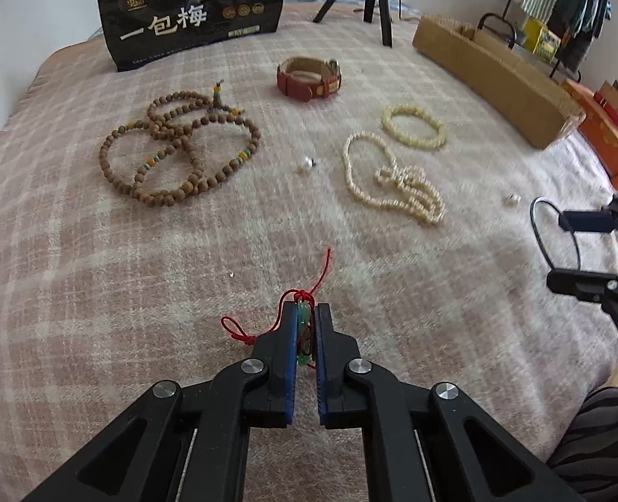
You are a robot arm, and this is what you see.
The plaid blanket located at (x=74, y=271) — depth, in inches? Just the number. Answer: 5.0
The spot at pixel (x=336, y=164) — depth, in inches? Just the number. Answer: 7.2
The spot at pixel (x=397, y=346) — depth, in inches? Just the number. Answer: 5.3
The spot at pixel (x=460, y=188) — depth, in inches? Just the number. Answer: 7.4
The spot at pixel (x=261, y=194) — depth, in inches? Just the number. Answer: 6.5
